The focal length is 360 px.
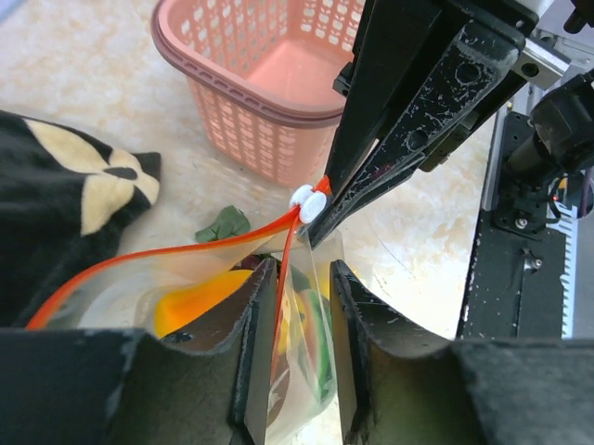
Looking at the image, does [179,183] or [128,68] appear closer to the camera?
[179,183]

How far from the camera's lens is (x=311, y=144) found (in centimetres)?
34.5

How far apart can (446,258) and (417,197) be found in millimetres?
86

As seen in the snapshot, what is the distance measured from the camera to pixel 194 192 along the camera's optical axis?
43.6 cm

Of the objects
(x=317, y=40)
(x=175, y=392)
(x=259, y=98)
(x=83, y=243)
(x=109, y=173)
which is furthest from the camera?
(x=317, y=40)

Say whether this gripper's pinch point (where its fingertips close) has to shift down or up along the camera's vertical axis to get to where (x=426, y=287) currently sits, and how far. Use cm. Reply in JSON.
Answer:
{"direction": "down", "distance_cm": 5.7}

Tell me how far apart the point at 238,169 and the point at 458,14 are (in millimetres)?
357

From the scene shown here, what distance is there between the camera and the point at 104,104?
0.469 m

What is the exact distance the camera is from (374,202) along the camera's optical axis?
460 millimetres

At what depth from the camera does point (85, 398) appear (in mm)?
31

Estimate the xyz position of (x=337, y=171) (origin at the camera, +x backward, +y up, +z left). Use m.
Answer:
(-0.170, 0.024, -0.017)

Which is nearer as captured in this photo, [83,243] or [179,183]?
[83,243]

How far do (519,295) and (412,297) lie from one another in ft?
0.436

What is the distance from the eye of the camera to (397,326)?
82 mm

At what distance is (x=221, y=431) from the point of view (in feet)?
0.210

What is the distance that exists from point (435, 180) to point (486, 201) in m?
0.073

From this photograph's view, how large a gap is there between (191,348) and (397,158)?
4.76 inches

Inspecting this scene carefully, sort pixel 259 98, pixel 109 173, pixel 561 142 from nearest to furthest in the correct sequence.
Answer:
pixel 259 98 < pixel 109 173 < pixel 561 142

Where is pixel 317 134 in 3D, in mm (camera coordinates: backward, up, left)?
(-332, 81, -15)

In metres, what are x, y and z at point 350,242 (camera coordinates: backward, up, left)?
(-0.436, -0.023, -0.058)

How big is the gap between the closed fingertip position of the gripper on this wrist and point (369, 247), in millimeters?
298

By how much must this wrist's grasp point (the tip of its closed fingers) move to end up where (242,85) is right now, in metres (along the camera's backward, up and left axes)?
(-0.135, 0.127, 0.047)

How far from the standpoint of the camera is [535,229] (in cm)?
46.1

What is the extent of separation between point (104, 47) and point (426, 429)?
61.1cm

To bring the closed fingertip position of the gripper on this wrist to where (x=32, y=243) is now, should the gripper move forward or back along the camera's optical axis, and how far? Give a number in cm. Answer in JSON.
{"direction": "forward", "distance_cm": 13.6}

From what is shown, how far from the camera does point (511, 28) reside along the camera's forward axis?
12.3 centimetres

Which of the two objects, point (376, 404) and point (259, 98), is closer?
point (376, 404)
